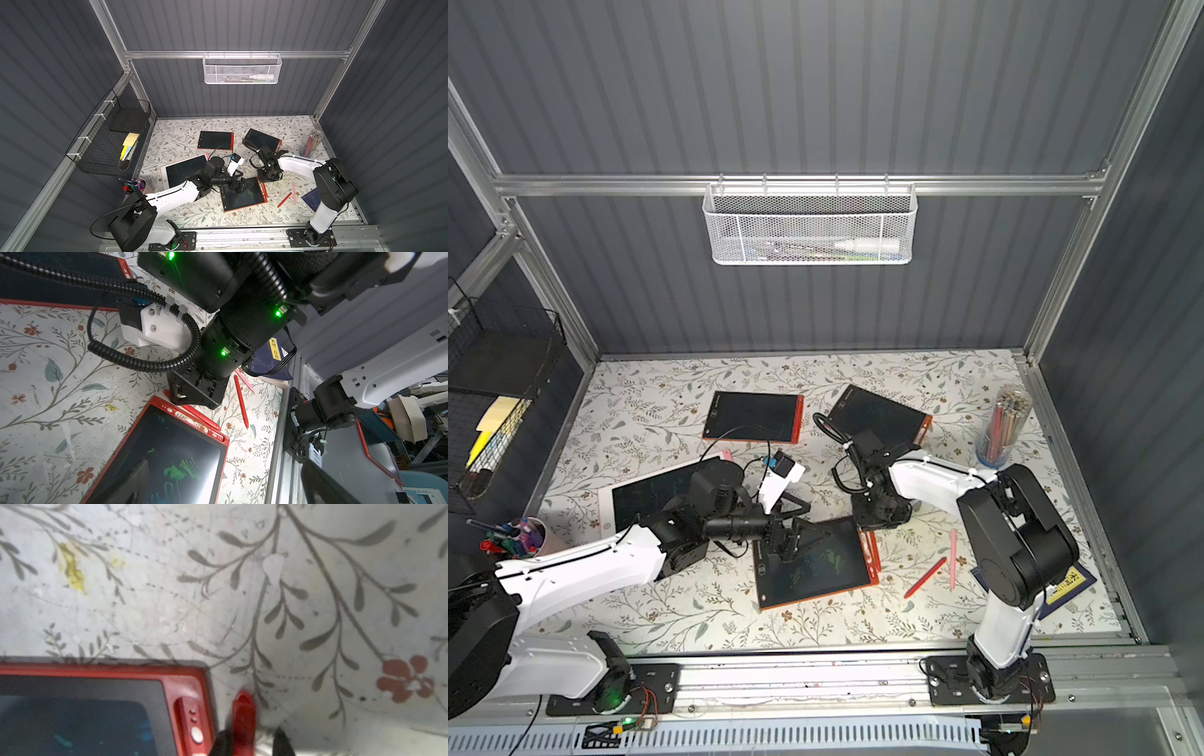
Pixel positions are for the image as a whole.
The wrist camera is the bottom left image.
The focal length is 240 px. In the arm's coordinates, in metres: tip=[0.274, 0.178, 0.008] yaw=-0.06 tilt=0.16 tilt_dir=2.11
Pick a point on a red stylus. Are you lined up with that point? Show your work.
Red stylus: at (243, 724)
Where the gripper would land: (255, 744)
Gap right in the picture ≈ -0.005 m
Gap up in the picture ≈ 0.011 m
Picture right, in the arm's axes = (cos(yaw), sin(yaw)) = (cos(-0.06), sin(-0.06)) = (0.998, -0.060)
Picture up, in the arm's axes = (-sin(yaw), cos(yaw)) = (0.060, 0.998)
Move = gap right × picture right + gap up × picture up = -0.005 × (0.998, -0.060) + 0.011 × (0.060, 0.998) = (-0.004, 0.011) m
New position = tip + move = (0.274, 0.178) + (-0.004, 0.011) = (0.270, 0.189) m
Length of the move = √((-0.004)² + 0.011²) = 0.012 m
Lined up (within 0.02 m)? 0.012 < 0.02, so yes
